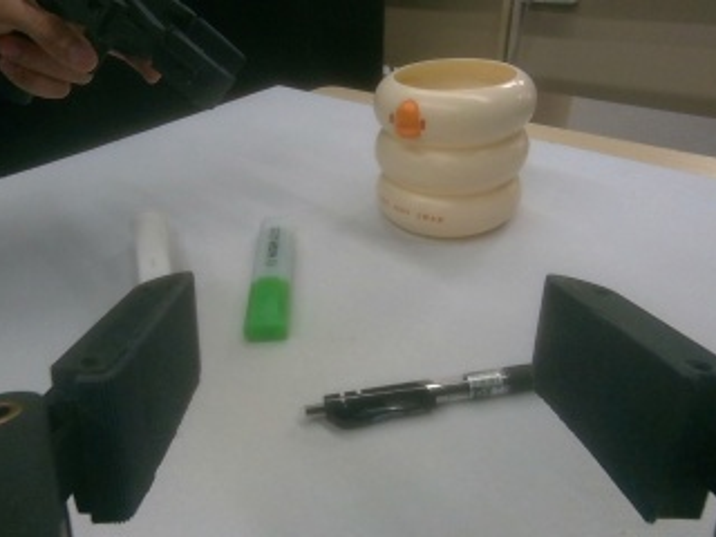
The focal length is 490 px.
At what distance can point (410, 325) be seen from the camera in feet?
0.90

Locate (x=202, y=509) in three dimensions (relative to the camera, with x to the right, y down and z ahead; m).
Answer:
(-0.062, 0.096, 0.189)

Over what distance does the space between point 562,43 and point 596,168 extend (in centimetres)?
140.2

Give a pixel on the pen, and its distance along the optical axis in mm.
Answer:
(419, 397), 221 mm

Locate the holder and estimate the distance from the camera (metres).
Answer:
[453, 144], 0.298 metres

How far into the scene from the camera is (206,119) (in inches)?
22.65

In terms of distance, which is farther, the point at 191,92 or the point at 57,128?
the point at 57,128

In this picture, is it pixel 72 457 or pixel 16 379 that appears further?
pixel 16 379

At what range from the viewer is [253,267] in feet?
1.01

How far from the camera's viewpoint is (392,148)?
325 mm

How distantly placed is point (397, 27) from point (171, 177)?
5.588 feet

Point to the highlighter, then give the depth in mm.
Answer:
[274, 278], 290 mm

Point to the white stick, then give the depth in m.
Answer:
(153, 245), 0.314 m

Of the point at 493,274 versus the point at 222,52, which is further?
the point at 222,52

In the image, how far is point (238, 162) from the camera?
0.47 m

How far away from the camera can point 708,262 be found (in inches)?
12.18

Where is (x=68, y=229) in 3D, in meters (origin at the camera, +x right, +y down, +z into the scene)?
(-0.236, -0.032, 0.377)

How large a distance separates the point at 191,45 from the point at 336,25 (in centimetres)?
105.6

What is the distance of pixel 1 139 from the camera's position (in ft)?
1.88

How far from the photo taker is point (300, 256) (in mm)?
334

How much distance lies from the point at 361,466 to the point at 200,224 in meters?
0.24
